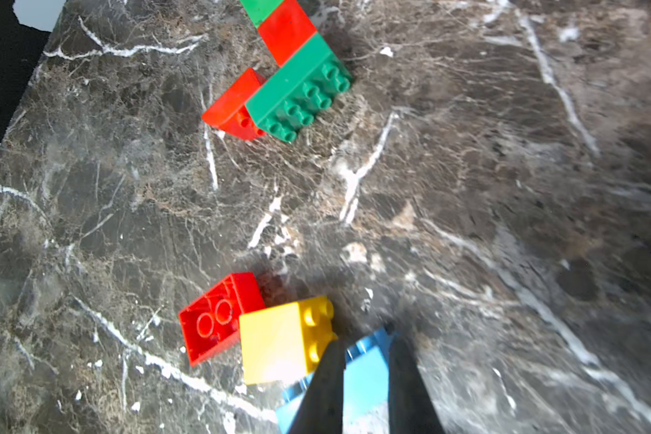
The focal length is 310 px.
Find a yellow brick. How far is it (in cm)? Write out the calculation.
Position in the image: (286, 333)
Endpoints: (242, 346), (335, 335)
Size in the image = √((335 - 242)² + (346 - 335)²) = 94 px
Real size ≈ 5.1 cm
Depth = focal length × real size / size in the image = 310 × 5.1 / 94 = 16.8 cm
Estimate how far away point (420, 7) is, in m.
0.202
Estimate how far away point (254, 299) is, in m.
0.193
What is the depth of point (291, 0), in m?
0.203
